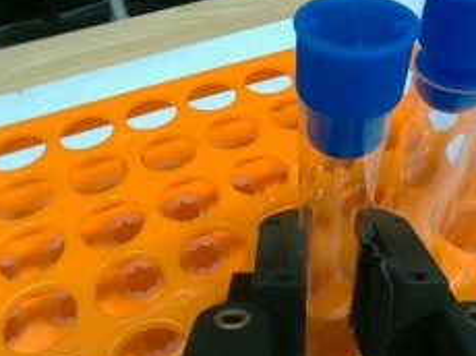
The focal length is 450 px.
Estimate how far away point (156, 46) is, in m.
0.317
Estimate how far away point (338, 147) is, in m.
0.060
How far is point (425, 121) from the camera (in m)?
0.072
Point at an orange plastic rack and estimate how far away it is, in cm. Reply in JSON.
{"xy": [50, 234], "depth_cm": 12.7}
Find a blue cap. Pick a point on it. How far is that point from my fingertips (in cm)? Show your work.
Where the fingertips would meet: pixel (325, 264), depth ~ 11.4 cm
Blue cap: pixel (357, 30), depth ~ 5.6 cm
Ahead = object depth - fingertip depth = 5.6 - 11.4 = -5.8 cm
Right of the fingertips ~ -0.1 cm
Down from the fingertips ~ -3.3 cm
Total distance = sqrt(ahead**2 + right**2 + down**2) = sqrt((-5.8)**2 + (-0.1)**2 + (-3.3)**2) = 6.7 cm
